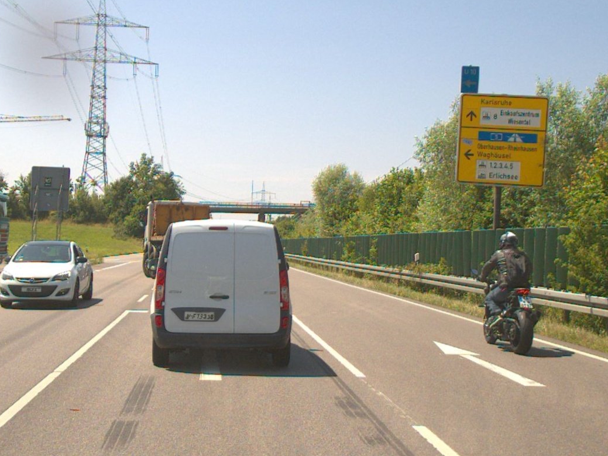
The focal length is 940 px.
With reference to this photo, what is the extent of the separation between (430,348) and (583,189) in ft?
38.7

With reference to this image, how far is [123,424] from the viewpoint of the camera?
7869 millimetres

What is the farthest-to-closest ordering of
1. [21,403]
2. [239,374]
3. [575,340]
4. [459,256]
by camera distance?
[459,256] > [575,340] > [239,374] > [21,403]

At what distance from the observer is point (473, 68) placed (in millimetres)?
28222

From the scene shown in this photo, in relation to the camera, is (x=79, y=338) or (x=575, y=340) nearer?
(x=79, y=338)

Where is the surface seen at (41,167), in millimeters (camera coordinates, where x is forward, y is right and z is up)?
(55993, -15804, 3497)

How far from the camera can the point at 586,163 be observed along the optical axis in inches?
1070

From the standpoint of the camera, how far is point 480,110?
28071mm

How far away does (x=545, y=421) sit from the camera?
8.55 metres

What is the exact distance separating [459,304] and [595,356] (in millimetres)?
10265

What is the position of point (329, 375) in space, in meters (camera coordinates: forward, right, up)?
(11.10, 0.29, -1.64)

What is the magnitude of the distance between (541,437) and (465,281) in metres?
17.3

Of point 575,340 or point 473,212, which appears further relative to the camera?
point 473,212

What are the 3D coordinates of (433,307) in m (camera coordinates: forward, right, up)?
(23.85, 3.21, -1.88)

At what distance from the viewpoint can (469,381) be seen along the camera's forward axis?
10.9 metres

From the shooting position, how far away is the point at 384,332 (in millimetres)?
16680

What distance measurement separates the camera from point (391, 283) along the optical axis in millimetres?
35521

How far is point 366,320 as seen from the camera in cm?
1927

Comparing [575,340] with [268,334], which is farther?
[575,340]

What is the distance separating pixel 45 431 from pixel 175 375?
3314mm

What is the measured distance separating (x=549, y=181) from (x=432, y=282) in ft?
16.9

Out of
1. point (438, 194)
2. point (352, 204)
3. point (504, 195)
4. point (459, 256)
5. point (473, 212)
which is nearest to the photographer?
point (459, 256)

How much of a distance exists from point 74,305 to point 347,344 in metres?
9.59
